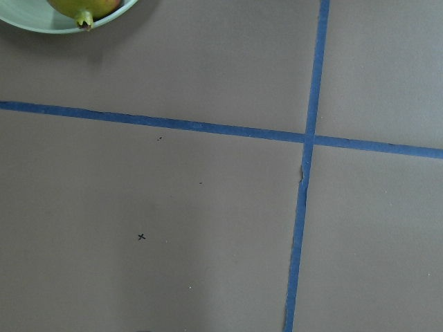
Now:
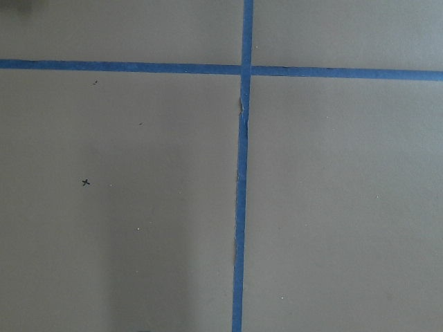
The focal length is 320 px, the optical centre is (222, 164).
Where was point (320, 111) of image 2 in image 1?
[379, 185]
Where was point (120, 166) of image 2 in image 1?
[177, 223]
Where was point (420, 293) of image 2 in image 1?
out of view
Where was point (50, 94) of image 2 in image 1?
[113, 146]
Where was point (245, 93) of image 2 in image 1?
[306, 162]
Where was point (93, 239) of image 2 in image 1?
[143, 294]
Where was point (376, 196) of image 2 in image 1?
[428, 274]
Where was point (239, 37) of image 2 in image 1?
[305, 106]
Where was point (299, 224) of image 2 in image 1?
[350, 295]
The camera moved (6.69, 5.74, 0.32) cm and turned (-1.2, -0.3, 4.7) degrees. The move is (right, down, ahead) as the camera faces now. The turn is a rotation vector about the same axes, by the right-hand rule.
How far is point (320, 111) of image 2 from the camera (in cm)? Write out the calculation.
Same point in image 1: (379, 185)
Lens distortion: small
With the camera's turn undone = (379, 185) rotated by (1.2, 0.3, -4.7) degrees = (382, 165)
Disparity in x = 382 - 320 = 62 px
Pixels from centre = 382 - 222 = 160 px
Depth = (focal length · move right - pixels from centre · move ahead) / disparity = (320 · 6.69 - 160 · 0.32) / 62 = (2140.8 - 51.2) / 62 = 2089.6 / 62 = 33.7 cm
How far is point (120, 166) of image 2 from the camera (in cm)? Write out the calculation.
Same point in image 1: (177, 223)
Lens distortion: small
With the camera's turn undone = (177, 223) rotated by (1.2, 0.3, -4.7) degrees = (184, 219)
Disparity in x = 184 - 120 = 64 px
Pixels from centre = 184 - 222 = -38 px
Depth = (focal length · move right - pixels from centre · move ahead) / disparity = (320 · 6.69 - (-38) · 0.32) / 64 = (2140.8 - (-12.16)) / 64 = 2152.96 / 64 = 33.6 cm
